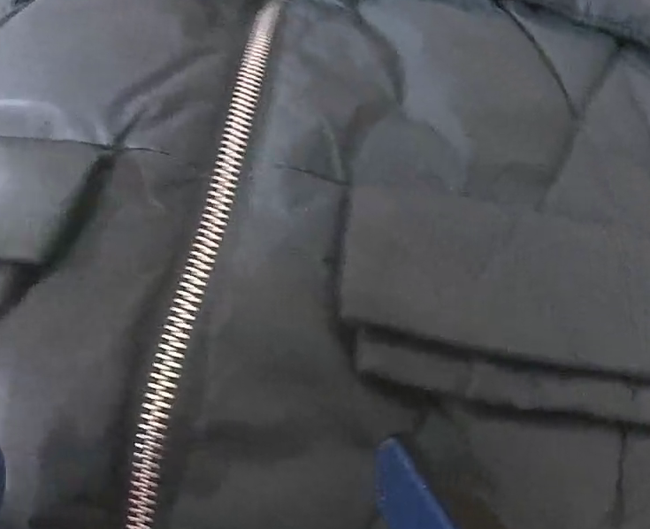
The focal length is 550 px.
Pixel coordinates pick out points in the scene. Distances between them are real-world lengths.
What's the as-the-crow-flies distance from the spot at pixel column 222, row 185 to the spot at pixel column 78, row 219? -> 4.2 centimetres
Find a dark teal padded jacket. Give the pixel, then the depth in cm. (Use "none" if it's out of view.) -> column 279, row 219, 14.6 centimetres
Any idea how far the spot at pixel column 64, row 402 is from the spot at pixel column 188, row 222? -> 5.8 centimetres
